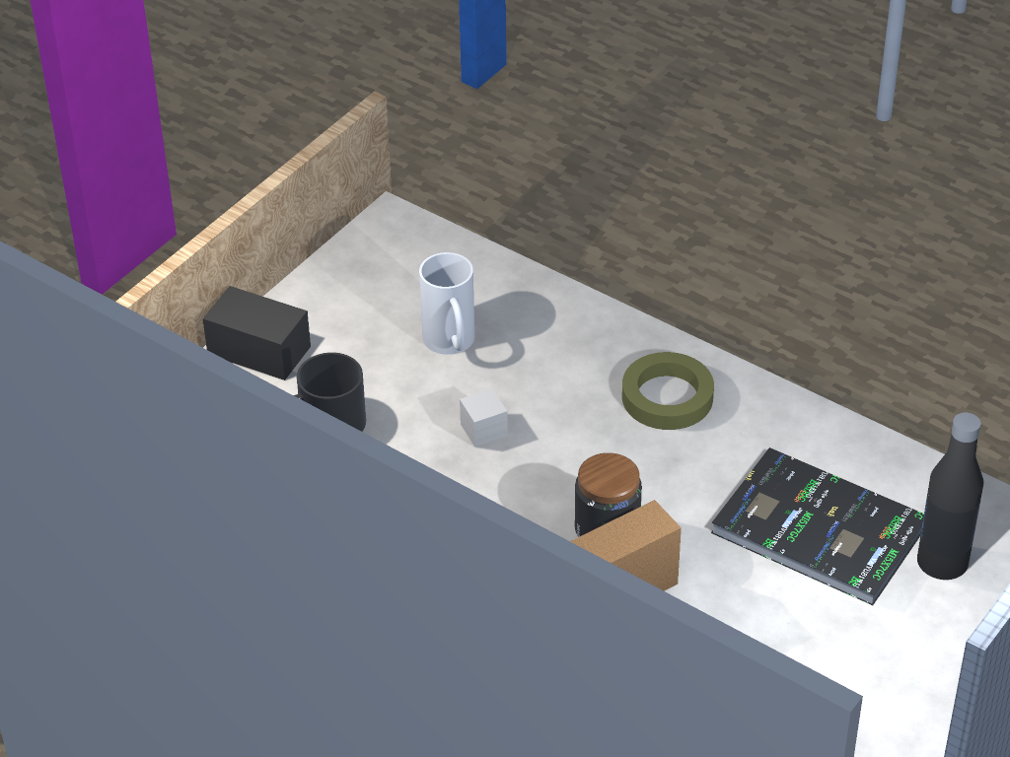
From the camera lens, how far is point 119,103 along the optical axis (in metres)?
3.959

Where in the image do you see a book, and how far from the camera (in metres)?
(820, 525), 2.842 metres

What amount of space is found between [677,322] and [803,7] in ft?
3.098

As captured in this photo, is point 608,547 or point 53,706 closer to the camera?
point 608,547

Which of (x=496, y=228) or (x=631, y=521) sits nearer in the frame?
(x=631, y=521)

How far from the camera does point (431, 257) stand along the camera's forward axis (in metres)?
3.046

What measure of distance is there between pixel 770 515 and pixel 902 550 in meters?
0.160

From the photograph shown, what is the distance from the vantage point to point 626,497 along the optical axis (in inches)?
109.58

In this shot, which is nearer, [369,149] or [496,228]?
[369,149]

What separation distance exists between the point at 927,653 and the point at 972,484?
0.651 feet

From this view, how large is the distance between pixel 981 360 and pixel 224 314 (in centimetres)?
149.4

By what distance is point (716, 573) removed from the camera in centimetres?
281.6

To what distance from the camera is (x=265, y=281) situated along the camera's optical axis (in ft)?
10.359

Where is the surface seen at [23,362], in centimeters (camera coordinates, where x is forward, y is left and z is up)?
(247.8, 49.4, 1.7)

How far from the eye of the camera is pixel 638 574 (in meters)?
2.744

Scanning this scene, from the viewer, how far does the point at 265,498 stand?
234.1 cm

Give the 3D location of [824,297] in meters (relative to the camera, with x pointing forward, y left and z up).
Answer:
(4.120, -0.544, 0.139)

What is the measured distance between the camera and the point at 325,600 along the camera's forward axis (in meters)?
2.389

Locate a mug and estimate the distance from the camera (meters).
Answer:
[333, 386], 3.010 meters
